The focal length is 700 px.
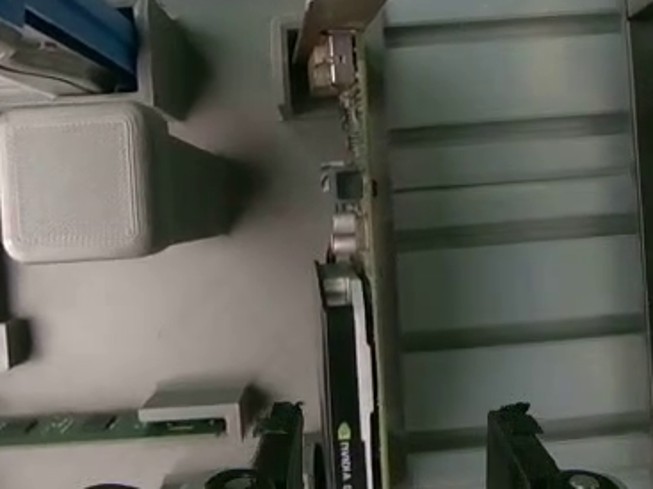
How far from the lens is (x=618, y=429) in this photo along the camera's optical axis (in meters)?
0.273

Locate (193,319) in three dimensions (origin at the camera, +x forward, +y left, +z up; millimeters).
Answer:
(271, 51, -28)

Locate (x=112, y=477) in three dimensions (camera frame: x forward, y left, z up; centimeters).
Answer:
(27.5, 8.1, -8.9)

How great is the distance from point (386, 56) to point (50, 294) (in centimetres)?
15.8

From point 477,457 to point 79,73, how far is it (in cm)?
20.1

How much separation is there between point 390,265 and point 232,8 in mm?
115

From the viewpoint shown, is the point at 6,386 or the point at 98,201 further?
the point at 6,386

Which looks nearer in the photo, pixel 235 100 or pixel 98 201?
pixel 98 201

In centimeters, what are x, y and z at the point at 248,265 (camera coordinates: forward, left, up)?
(26.9, 2.9, -0.8)

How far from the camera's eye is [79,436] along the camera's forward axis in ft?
0.820

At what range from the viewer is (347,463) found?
196 millimetres

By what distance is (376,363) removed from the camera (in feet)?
0.637

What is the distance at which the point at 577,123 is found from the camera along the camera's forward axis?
0.267 m

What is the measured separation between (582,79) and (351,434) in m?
0.165

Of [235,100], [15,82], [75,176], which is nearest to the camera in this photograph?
[75,176]

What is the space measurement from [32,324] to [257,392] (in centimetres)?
8.9

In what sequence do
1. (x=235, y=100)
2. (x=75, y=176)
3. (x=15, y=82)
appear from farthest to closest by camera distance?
(x=235, y=100), (x=15, y=82), (x=75, y=176)

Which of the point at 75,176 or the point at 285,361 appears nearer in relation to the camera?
the point at 75,176

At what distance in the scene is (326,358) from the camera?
0.194m

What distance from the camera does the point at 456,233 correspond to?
0.891 feet

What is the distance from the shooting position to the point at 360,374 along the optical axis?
0.634 ft

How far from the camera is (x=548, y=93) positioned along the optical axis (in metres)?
0.267

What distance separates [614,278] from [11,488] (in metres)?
0.247
